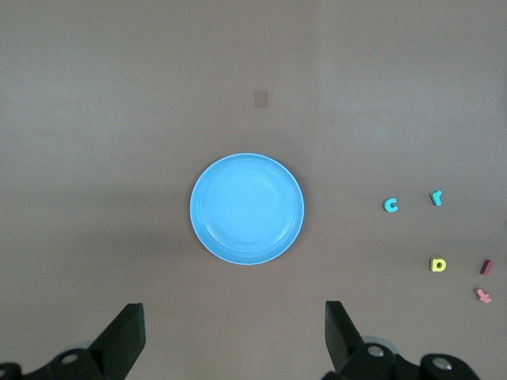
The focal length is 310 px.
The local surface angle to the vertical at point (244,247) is 68°.
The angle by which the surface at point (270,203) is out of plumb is 88°.
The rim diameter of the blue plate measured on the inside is 17.7 cm.
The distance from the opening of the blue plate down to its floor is 1.9 cm.
